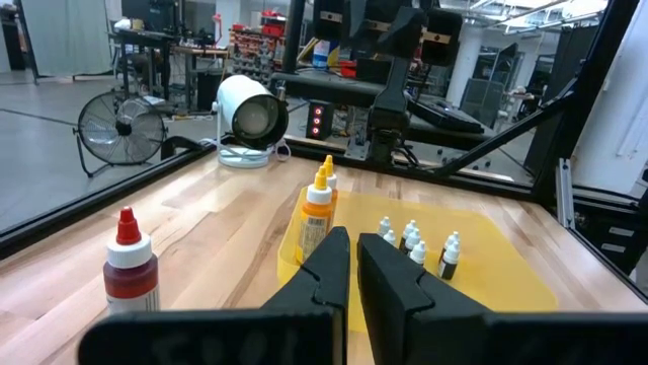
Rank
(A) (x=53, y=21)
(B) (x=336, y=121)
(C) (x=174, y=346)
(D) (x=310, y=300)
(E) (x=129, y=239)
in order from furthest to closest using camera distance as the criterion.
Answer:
(A) (x=53, y=21), (B) (x=336, y=121), (E) (x=129, y=239), (D) (x=310, y=300), (C) (x=174, y=346)

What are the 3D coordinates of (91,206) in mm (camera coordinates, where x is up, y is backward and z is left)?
(-26, -413, 299)

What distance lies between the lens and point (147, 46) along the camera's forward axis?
130.51 inches

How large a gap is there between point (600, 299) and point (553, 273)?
2.26 inches

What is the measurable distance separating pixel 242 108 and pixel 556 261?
1.942 ft

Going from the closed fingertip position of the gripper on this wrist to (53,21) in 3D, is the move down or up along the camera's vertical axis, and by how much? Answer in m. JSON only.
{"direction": "up", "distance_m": 1.775}

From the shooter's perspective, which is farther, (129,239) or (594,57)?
(594,57)

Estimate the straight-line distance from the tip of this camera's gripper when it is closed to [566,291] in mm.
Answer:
459

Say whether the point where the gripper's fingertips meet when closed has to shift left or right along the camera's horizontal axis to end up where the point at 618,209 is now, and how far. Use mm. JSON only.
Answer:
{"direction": "right", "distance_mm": 590}

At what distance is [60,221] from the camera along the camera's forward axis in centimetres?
37.9

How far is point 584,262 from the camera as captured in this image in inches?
19.41

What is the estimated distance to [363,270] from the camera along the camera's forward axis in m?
0.089

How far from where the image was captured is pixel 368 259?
8.6 cm

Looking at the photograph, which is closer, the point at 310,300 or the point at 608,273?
the point at 310,300

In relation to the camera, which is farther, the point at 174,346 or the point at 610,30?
the point at 610,30

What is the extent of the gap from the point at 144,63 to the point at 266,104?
341.4 centimetres

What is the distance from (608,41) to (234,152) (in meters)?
0.713

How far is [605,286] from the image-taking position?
441 millimetres

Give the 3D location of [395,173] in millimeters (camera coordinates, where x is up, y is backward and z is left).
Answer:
(26, -725, -151)

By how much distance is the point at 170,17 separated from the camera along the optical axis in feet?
11.058

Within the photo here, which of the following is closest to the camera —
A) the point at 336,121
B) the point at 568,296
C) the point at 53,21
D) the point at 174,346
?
the point at 174,346

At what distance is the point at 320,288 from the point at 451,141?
3.459ft

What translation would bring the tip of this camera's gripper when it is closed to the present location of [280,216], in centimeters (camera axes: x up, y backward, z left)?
(-2.6, -36.9, 7.7)

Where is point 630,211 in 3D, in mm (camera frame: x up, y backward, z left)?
(-53, -663, -620)

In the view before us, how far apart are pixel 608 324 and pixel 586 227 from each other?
33.15 inches

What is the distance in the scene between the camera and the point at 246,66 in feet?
11.782

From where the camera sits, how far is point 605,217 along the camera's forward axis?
67.7 centimetres
